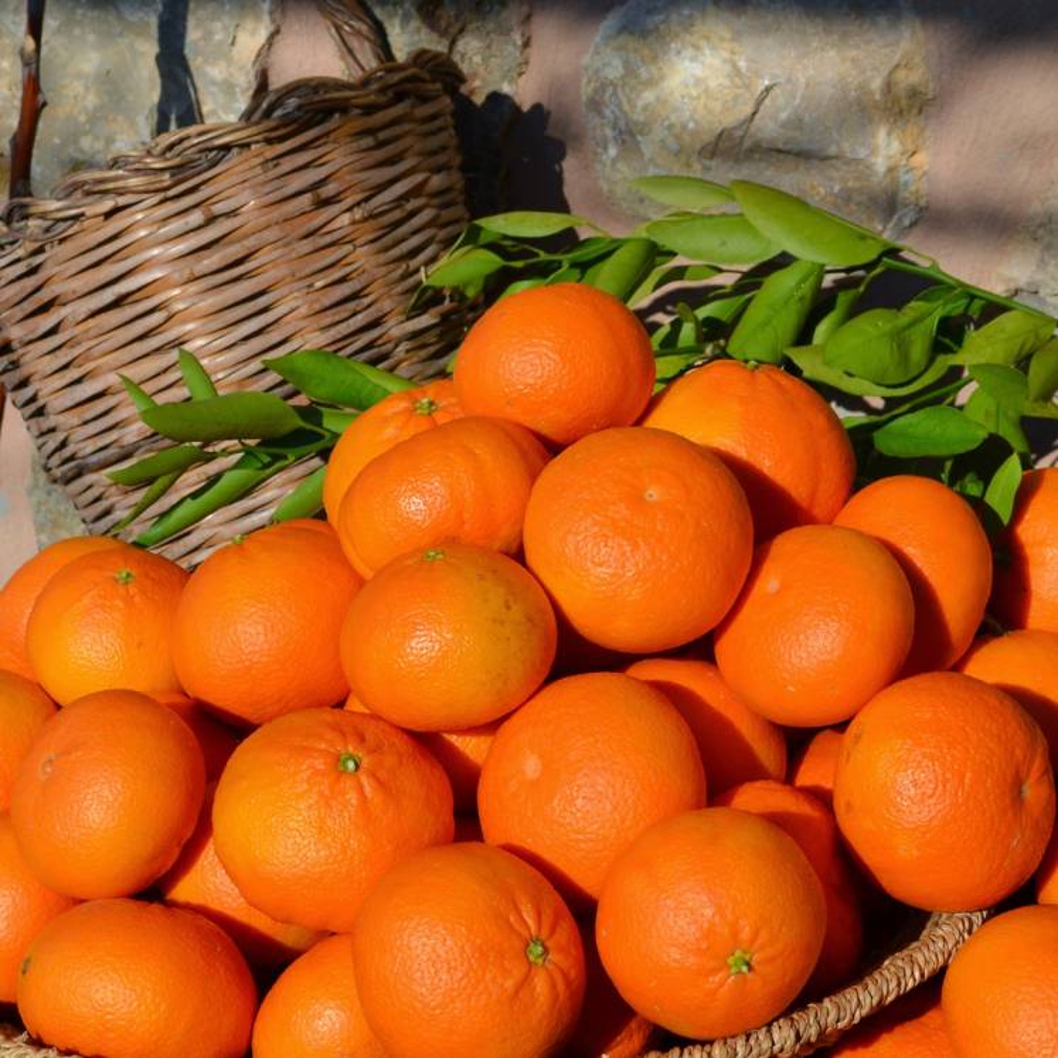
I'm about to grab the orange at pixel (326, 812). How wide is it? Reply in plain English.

7.7 centimetres, roughly.

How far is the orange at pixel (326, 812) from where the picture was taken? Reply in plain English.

It's about 64.0 centimetres away.

